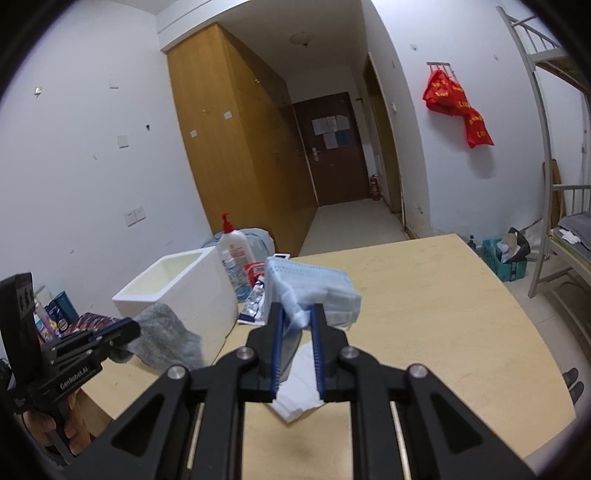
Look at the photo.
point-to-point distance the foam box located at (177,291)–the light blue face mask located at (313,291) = 26.8 cm.
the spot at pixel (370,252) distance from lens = 58.2 cm.
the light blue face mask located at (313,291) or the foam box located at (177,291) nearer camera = The light blue face mask.
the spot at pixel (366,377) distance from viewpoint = 6.2 cm.
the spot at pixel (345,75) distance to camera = 308.1 cm.
